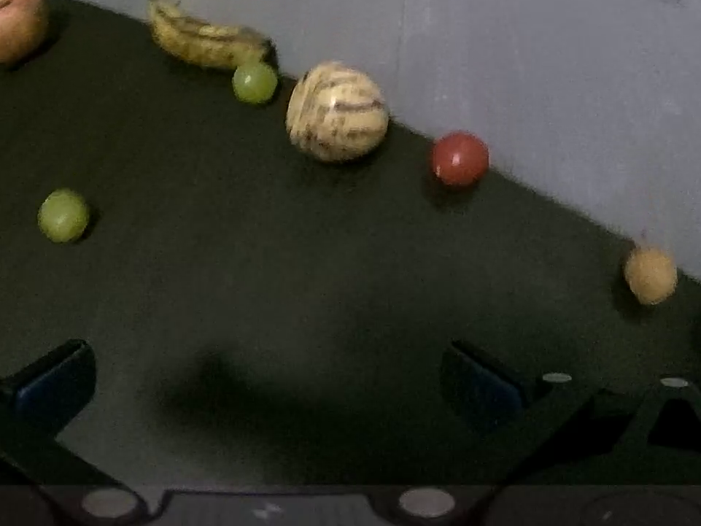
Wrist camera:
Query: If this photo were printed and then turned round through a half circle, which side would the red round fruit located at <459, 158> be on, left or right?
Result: left
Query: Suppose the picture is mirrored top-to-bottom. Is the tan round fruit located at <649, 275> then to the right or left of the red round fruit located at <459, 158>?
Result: right
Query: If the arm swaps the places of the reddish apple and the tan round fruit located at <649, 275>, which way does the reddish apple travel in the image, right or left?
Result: right
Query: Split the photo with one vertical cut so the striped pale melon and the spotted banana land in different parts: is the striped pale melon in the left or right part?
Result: right
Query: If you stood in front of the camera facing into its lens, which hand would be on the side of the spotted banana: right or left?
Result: right
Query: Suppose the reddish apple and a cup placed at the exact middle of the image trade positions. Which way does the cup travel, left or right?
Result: left
